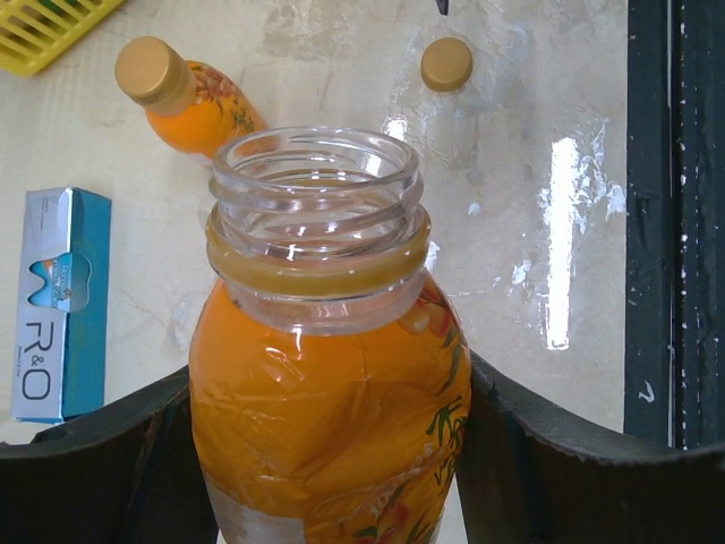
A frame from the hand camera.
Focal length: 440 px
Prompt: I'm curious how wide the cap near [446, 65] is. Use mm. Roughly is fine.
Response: 38 mm.

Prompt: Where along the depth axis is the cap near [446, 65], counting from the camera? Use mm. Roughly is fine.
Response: 341 mm.

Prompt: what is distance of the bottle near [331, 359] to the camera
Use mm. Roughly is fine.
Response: 73 mm.

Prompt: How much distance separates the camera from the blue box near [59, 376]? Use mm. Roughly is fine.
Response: 340 mm.

